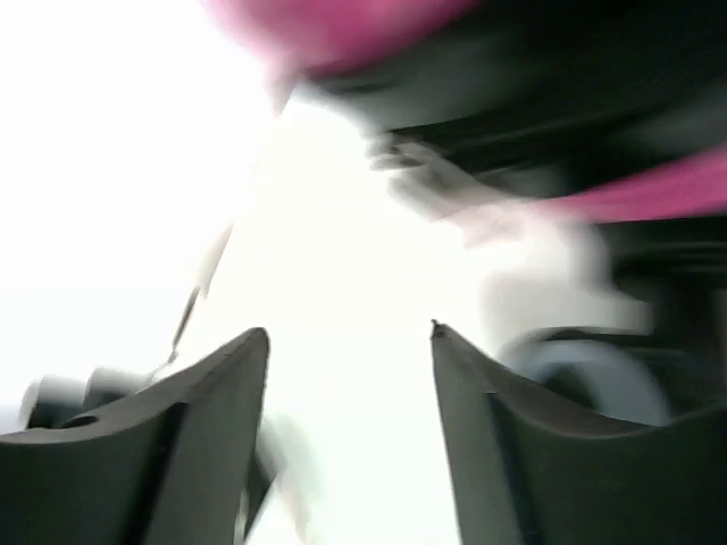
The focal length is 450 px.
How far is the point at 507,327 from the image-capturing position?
19.8 centimetres

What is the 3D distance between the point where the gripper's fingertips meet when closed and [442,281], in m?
0.106

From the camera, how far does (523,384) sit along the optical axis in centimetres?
9.3

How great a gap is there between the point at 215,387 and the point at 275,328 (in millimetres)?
313

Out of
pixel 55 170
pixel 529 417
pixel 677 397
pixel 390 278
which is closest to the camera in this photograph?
pixel 529 417

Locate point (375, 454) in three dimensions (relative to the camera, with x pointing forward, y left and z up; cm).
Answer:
(24.4, -0.5, -9.8)

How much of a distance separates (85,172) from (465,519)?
61.4 cm

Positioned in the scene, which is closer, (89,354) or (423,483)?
(423,483)

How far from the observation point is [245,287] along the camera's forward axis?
19.77 inches

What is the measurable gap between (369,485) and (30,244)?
546mm

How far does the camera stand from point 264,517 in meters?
0.319

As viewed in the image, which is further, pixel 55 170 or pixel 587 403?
pixel 55 170

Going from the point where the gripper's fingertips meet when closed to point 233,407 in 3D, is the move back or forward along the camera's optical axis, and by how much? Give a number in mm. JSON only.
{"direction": "back", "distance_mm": 41}

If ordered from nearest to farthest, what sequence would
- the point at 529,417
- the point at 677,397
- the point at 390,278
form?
the point at 529,417
the point at 677,397
the point at 390,278

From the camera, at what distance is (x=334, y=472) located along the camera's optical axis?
26.9cm

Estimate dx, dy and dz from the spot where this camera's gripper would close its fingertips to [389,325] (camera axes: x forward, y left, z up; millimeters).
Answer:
(120, -19, -10)

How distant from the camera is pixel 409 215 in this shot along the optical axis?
0.285m

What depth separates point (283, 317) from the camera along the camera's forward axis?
15.66 inches

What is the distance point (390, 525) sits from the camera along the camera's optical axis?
0.721ft

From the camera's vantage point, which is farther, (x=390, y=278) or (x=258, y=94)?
(x=258, y=94)

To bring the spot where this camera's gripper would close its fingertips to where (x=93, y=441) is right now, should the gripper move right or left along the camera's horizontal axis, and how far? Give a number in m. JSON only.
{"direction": "left", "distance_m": 0.030}

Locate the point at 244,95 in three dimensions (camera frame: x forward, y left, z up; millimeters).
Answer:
(603, 163, 243)

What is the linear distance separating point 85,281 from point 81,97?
23.2 centimetres

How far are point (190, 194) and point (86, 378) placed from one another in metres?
0.345

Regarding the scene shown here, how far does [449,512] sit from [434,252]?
0.131m

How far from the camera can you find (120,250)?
60.1 centimetres

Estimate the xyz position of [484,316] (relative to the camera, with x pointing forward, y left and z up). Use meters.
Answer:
(0.211, -0.056, -0.019)
